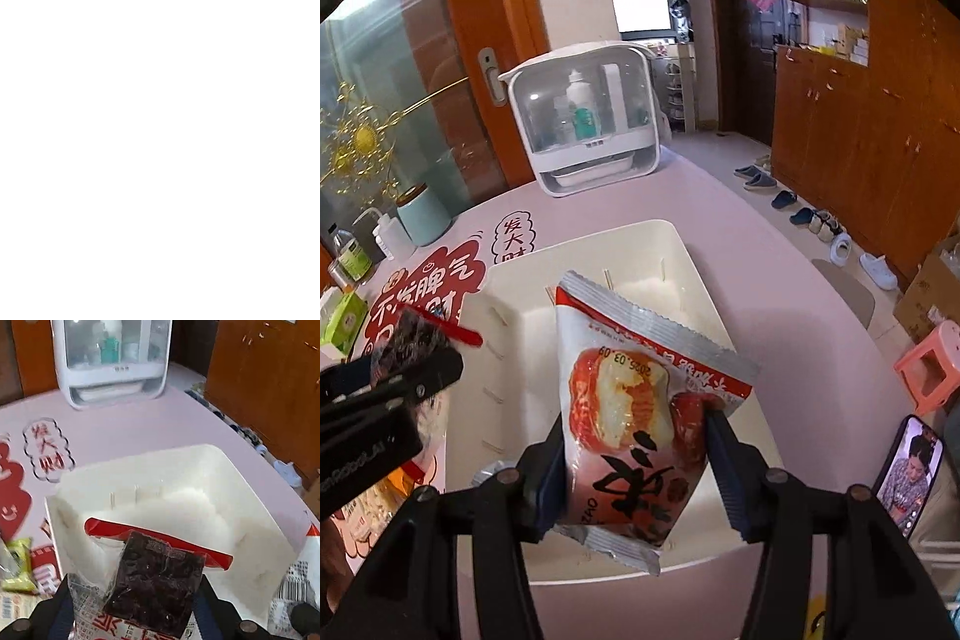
Q1. From the camera, how far is the dark packet near (153,586) in millimeters? Format: JSON
A1. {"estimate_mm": 95}

Q2. I need to know which of the spot at (252,371) and the white bin near (258,505) is farther from the camera. Format: JSON
A2. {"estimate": "spot at (252,371)"}

Q3. how far is it the white bin near (258,505) to the dark packet near (153,586)
Use millimeters. Format: JSON
A3. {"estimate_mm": 228}

Q4. Check if the spot at (264,542) is closer to camera than the spot at (32,328). Format: JSON
A4. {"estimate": true}

Q5. Which lies at a shorter distance from the camera: the spot at (172,456) or the spot at (17,429)? Format: JSON
A5. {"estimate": "spot at (172,456)"}

Q6. Which one is closer up, the spot at (91,428) or the spot at (219,357)? Format: JSON
A6. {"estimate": "spot at (91,428)"}

